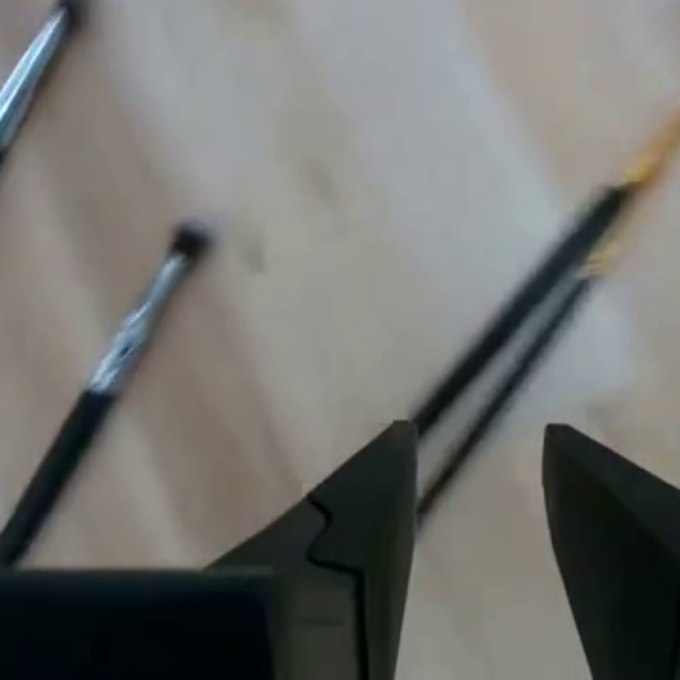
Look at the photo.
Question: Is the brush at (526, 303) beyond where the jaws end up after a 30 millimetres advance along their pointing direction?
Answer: Yes

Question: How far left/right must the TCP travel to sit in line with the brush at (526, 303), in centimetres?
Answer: right: 1.6

